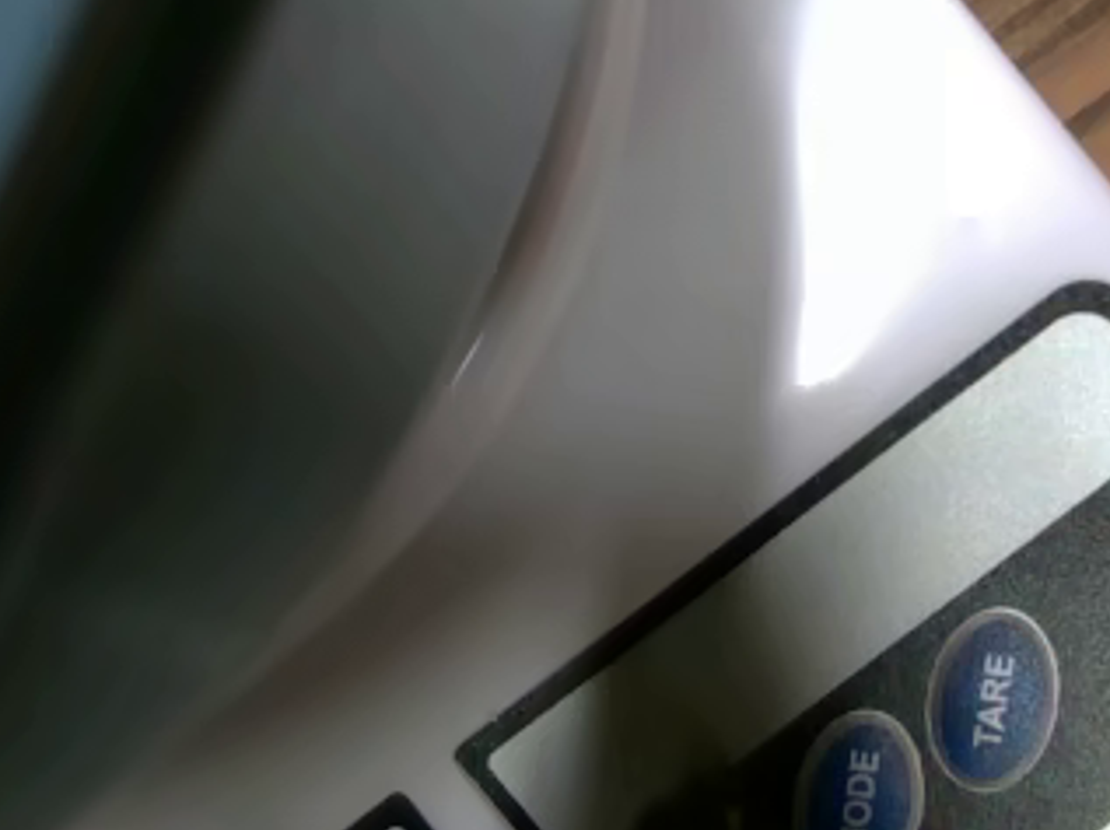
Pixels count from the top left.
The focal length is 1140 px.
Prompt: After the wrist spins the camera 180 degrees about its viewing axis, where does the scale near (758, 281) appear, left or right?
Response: left

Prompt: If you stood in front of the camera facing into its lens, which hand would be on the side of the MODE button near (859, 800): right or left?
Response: left

